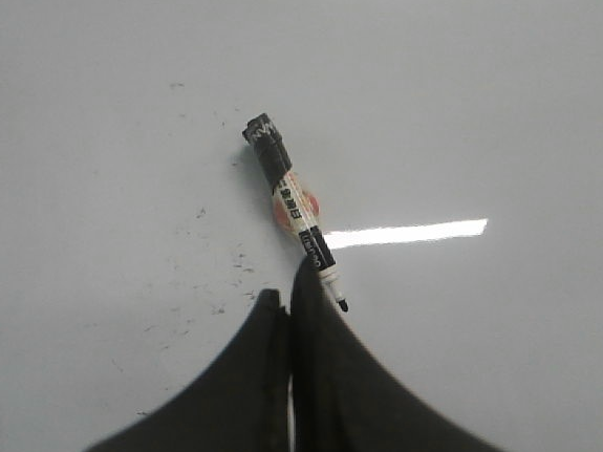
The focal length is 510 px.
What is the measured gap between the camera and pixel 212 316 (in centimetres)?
34.5

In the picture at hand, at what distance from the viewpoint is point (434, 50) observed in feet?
1.195

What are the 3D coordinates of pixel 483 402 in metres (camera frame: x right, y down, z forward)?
(0.120, 0.116, 0.347)

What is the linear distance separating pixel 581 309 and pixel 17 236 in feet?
1.249

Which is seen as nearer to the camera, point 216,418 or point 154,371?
point 216,418

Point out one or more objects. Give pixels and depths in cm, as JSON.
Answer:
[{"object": "marker", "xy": [294, 218], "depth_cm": 32.7}]

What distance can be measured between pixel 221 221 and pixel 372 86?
0.142m

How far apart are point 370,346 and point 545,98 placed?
21.3cm

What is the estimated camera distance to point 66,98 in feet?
1.152

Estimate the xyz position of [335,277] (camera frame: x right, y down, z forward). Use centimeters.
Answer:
(2.1, 3.3, 32.8)

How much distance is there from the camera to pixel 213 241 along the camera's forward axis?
1.143 ft

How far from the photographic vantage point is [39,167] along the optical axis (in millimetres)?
347

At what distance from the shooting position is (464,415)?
346 millimetres

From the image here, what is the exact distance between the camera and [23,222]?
1.129ft

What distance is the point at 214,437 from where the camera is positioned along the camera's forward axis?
62mm

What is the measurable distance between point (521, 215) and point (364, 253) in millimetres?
112

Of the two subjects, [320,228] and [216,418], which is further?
[320,228]
